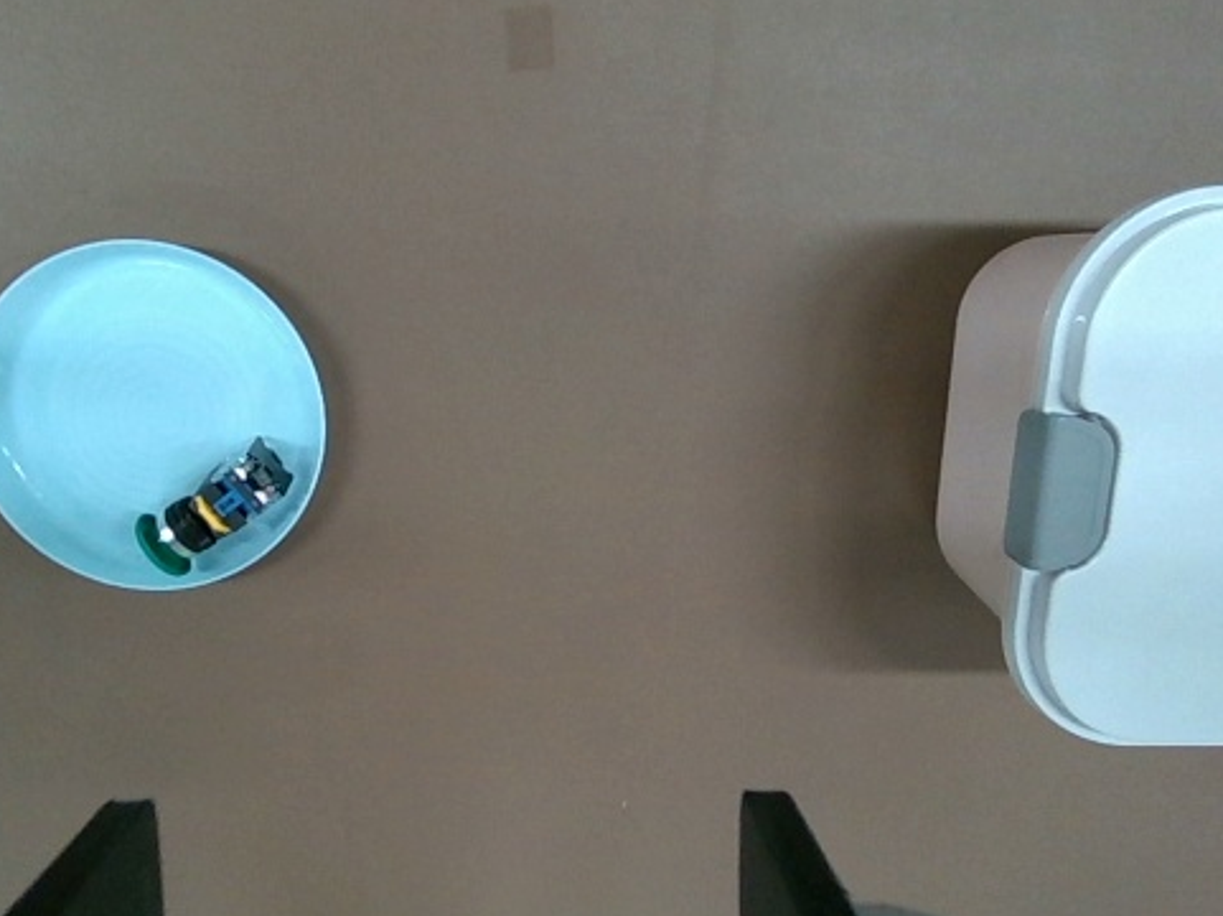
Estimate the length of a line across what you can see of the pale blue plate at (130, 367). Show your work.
Actual span ≈ 18.2 cm
Opposite edges: (143, 242), (143, 589)
Span in the image = 589 − 242 = 347 px
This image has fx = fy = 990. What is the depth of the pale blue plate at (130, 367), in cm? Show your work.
Depth = focal length × actual span / span in the image = 990 × 18.2 / 347 = 51.9 cm
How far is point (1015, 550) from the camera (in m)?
0.401
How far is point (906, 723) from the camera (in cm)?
58.4
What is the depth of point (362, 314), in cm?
51.7
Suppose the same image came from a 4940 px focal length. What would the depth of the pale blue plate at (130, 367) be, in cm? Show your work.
Depth = focal length × actual span / span in the image = 4940 × 18.2 / 347 = 259.1 cm
